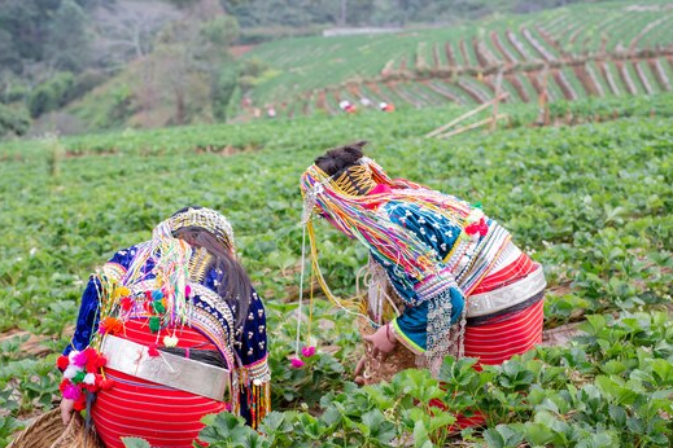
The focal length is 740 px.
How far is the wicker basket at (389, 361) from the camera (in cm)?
343.8
